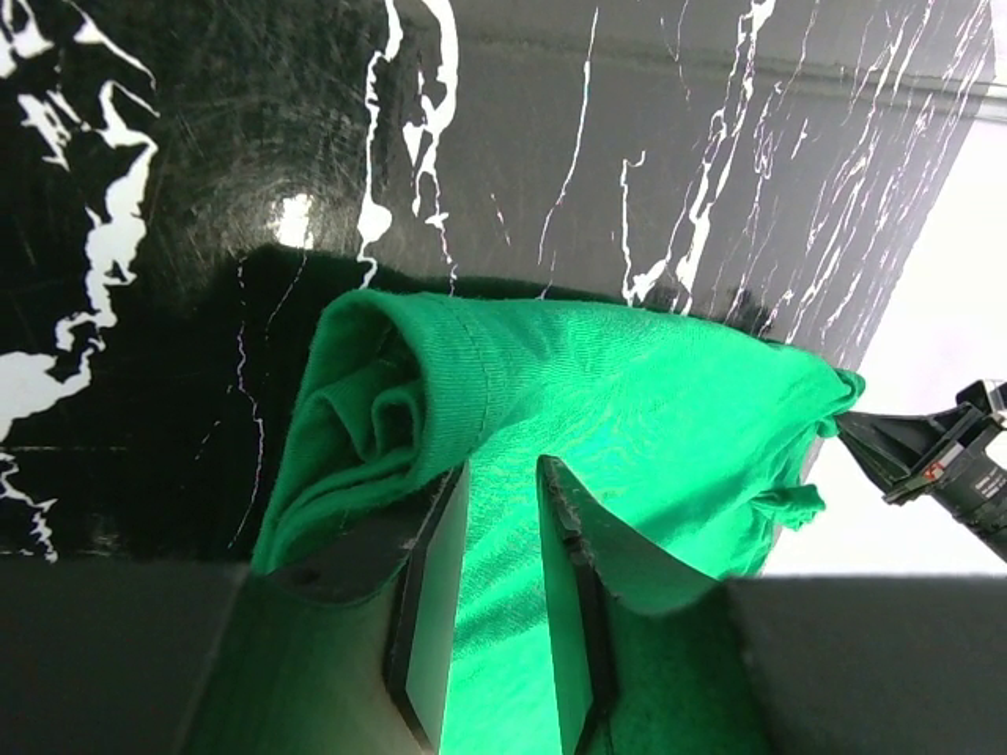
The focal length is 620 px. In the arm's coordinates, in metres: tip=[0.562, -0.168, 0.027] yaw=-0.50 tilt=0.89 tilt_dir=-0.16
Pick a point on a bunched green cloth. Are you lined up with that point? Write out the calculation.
Bunched green cloth: at (630, 378)
Going straight down, the gripper lands at: (468, 445)
Error right in the picture: about 0.075 m
Error up in the picture: about -0.016 m, ignoring height (the point only appears above the landing spot because of the viewpoint)
Picture right, in the arm's axes = (cos(yaw), sin(yaw)) = (cos(-0.50), sin(-0.50)) = (0.878, -0.479)
Picture up, in the arm's axes = (-sin(yaw), cos(yaw)) = (0.479, 0.878)
Move = error right * picture right + error up * picture up = 0.075 * (0.878, -0.479) + (-0.016) * (0.479, 0.878) = (0.058, -0.050) m
New position = tip + move = (0.562, -0.168) + (0.058, -0.050) = (0.620, -0.218) m
Distance to move = sqrt(0.058^2 + (-0.050)^2) = 0.077 m
Lined up (within 0.02 m)? 0.077 >= 0.02, so no
